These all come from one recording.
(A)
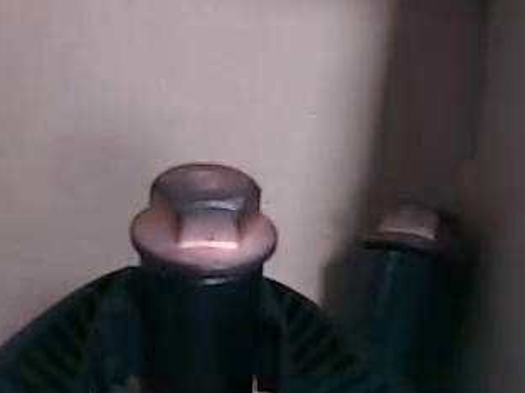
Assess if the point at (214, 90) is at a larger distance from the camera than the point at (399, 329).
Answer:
yes
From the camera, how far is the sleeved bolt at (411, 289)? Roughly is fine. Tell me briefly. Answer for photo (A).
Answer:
About 14 cm from the camera.
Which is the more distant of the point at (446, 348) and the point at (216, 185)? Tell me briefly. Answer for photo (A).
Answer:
The point at (446, 348) is further away.
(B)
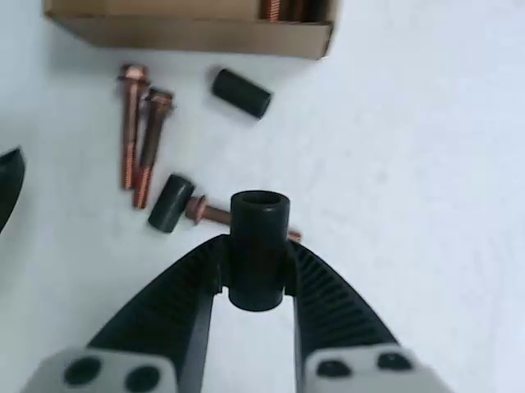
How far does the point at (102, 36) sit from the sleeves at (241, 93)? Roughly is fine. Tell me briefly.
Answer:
Straight line: 9 cm.
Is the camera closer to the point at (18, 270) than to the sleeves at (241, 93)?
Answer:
no
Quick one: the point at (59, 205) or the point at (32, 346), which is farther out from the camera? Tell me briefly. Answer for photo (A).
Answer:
The point at (59, 205).
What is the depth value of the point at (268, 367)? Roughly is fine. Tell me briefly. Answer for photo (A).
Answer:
I'd say 12 cm.
